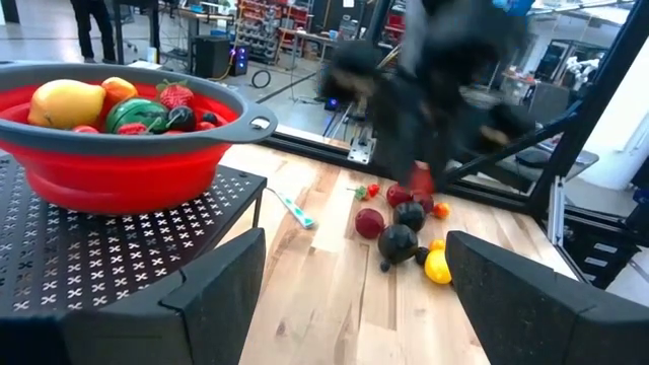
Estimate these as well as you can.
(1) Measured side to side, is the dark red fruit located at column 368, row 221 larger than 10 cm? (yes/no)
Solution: No
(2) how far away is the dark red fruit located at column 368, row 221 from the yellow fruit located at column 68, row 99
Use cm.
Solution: 41 cm
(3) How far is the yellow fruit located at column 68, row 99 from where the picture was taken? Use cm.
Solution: 26 cm
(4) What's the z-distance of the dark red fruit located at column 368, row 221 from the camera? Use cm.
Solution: 53 cm
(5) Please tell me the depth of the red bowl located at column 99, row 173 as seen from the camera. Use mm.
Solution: 200 mm
